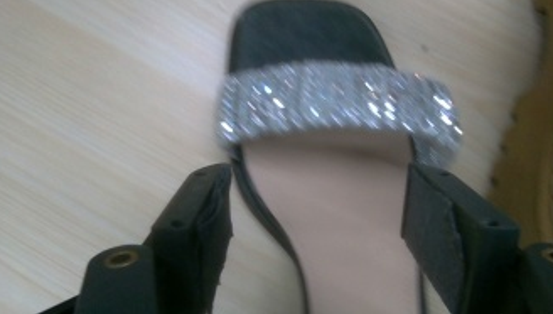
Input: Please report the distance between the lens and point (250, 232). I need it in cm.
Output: ~17.9 cm
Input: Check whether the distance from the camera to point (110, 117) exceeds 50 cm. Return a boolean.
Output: false
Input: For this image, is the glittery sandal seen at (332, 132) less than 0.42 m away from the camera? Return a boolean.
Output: true
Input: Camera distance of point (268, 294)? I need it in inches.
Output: ~6.9 in
